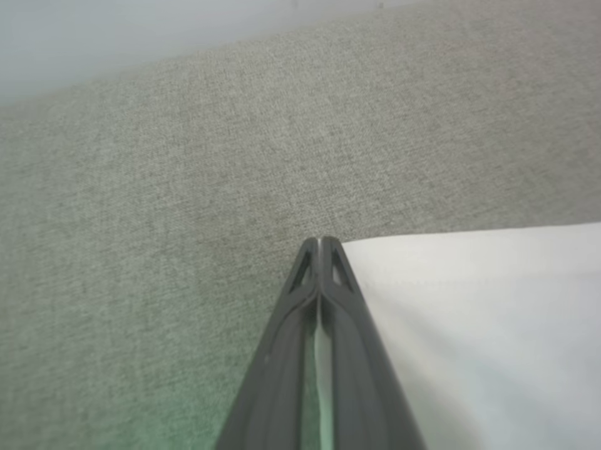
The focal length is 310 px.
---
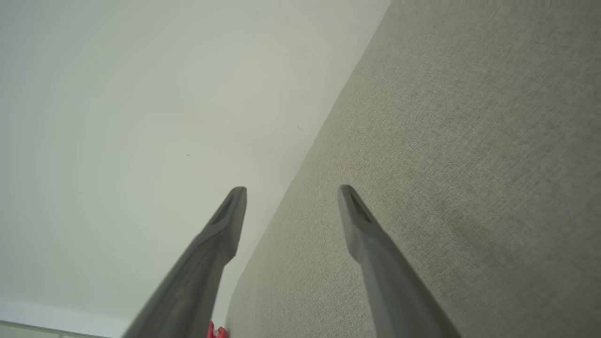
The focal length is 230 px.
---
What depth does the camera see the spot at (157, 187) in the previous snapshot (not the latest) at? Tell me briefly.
Roughly 111 mm from the viewpoint.
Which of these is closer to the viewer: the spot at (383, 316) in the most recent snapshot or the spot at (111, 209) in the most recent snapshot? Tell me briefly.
The spot at (383, 316) in the most recent snapshot is nearer the lens.
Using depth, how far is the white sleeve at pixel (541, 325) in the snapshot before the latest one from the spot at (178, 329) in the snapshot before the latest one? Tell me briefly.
The distance is about 110 mm.
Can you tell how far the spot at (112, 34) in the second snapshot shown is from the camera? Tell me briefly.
I'd estimate 459 mm.
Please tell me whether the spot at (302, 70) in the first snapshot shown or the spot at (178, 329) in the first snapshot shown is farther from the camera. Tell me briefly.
The spot at (302, 70) in the first snapshot shown is deeper.
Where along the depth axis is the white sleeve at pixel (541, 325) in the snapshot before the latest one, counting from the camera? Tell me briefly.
Around 86 mm.
